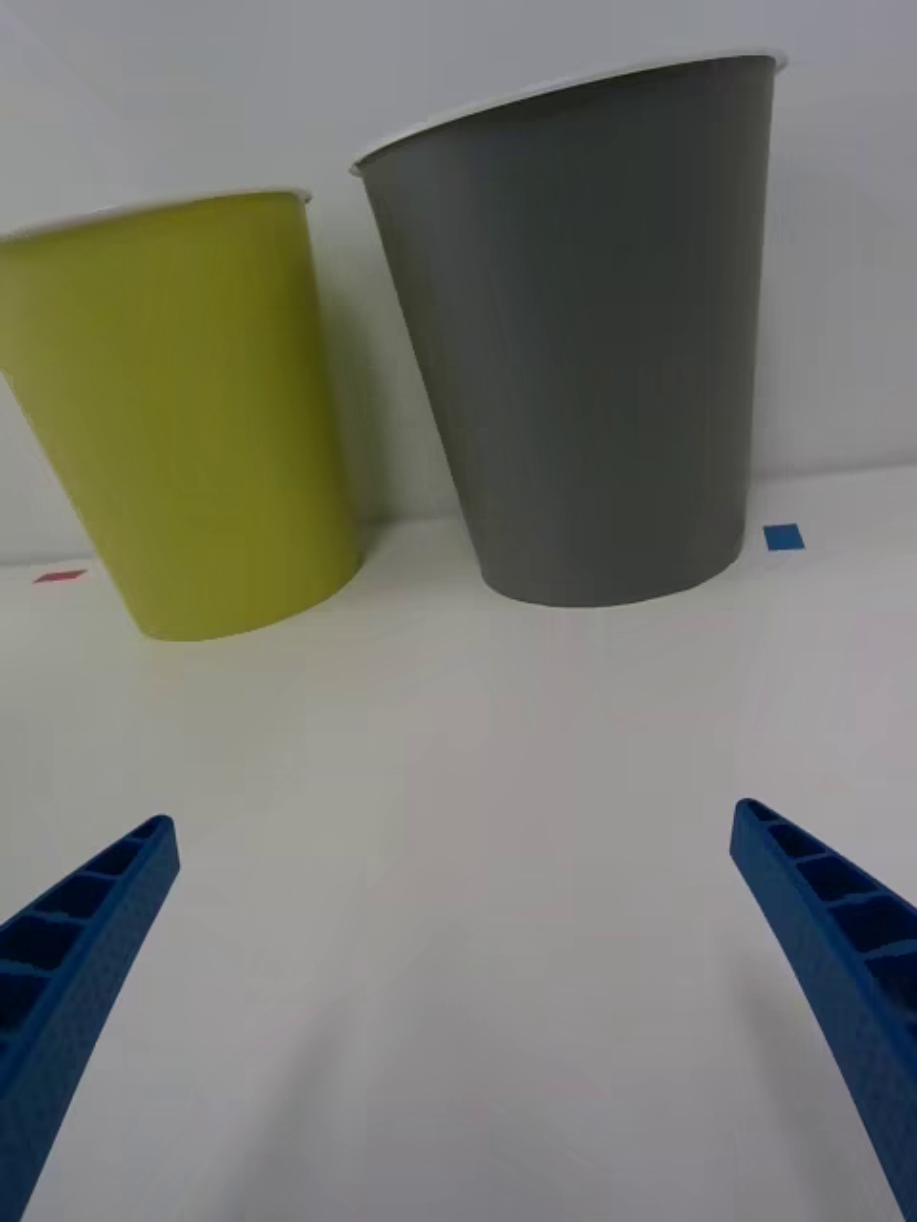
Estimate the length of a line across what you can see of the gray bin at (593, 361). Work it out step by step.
Actual size ≈ 23.5 cm
Edges: (559, 82), (700, 582)
Apparent size = sqrt((700 - 559)^2 + (582 - 82)^2) = 520 px
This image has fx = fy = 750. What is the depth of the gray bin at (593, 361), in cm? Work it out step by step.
Depth = focal length * actual size / apparent size = 750 * 23.5 / 520 = 33.9 cm
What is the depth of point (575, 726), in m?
0.305
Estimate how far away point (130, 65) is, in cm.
46.7
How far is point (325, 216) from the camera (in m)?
0.491
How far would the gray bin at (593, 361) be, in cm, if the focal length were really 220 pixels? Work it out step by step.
Depth = focal length * actual size / apparent size = 220 * 23.5 / 520 = 9.9 cm
